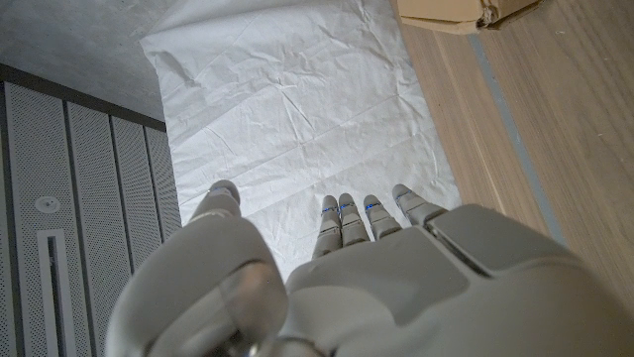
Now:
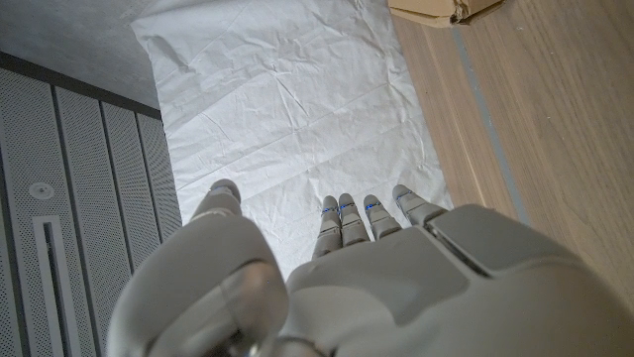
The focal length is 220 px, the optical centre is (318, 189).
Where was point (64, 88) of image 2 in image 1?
[76, 103]
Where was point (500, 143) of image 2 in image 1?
[532, 161]
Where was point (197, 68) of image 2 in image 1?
[203, 83]
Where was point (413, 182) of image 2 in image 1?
[426, 199]
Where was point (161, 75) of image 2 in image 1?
[168, 90]
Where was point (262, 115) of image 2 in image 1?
[266, 129]
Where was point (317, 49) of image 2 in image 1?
[323, 61]
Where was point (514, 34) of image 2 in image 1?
[552, 39]
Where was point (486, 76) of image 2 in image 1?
[514, 87]
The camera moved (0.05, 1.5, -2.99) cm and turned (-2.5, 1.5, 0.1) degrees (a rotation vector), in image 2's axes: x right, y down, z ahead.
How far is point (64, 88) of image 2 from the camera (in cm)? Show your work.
Same point in image 1: (76, 103)
Lens distortion: small, but non-square pixels can throw off triangulation
Estimated depth: about 118.7 cm
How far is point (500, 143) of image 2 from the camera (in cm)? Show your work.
Same point in image 1: (532, 161)
Lens distortion: small
With the camera's turn undone = (532, 161) rotated by (2.5, -1.5, -0.1) degrees = (522, 152)
Disparity in x = 522 - 500 = 22 px
Pixels from centre = 522 - 318 = 204 px
Depth = (focal length * move right - pixels from centre * move ahead) / disparity = (220 * 0.05 - 204 * (-2.99)) / 22 = (11 - (-609.96)) / 22 = 620.96 / 22 = 28.2 cm
